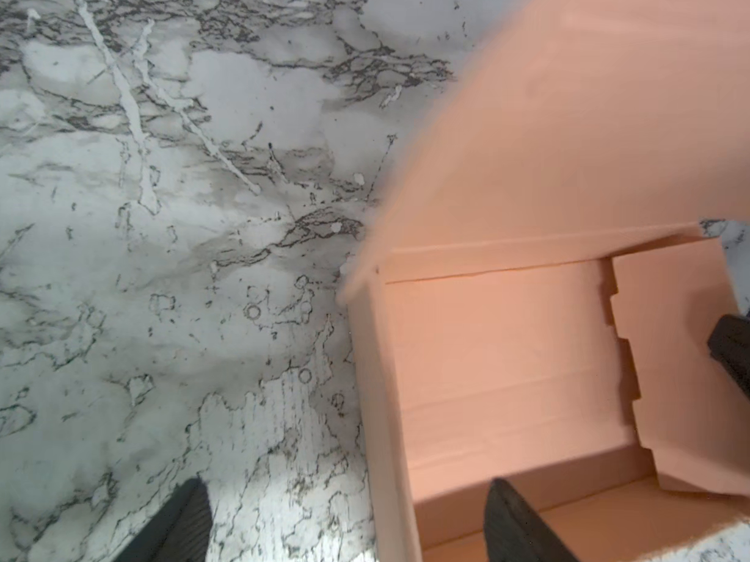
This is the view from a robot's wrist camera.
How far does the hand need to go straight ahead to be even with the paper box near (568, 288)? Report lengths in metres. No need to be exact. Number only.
0.10
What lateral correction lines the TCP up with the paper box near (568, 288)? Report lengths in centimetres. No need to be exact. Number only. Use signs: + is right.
+11
